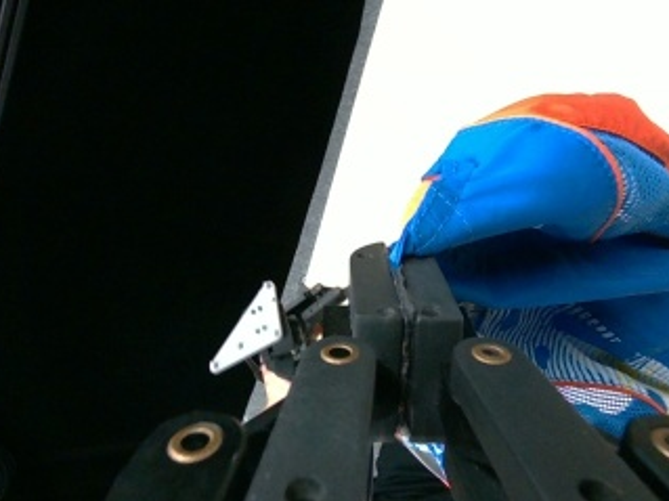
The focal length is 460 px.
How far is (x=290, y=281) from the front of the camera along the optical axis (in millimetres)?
1486

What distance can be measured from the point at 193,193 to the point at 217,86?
0.29 m

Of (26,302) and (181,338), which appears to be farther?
(181,338)

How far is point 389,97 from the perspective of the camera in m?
0.64

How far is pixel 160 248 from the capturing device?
1232mm

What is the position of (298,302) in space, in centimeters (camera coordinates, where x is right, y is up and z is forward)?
(-3.6, -5.4, 47.0)

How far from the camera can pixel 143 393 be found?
4.395 ft

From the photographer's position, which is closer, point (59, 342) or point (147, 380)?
point (59, 342)

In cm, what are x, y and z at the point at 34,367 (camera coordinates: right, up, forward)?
(-74.9, -29.4, 114.7)

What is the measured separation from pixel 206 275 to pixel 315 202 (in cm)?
40.9

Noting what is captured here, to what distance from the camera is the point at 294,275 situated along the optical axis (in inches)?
58.21

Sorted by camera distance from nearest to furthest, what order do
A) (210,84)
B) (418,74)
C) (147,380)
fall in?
(418,74) < (210,84) < (147,380)

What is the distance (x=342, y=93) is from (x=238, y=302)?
734mm

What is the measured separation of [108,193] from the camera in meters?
1.12

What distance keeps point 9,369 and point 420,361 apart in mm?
1335

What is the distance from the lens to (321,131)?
142.0 centimetres

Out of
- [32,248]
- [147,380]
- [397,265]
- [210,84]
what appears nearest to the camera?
[397,265]

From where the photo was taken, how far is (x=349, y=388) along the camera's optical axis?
2.52 inches

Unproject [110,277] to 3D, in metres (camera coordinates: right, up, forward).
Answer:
(-0.576, -0.070, 1.181)

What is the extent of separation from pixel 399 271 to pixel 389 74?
60.0 cm

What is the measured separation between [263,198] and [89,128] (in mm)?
482

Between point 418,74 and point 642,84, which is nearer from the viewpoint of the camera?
point 642,84

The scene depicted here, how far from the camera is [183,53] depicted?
1.13 m
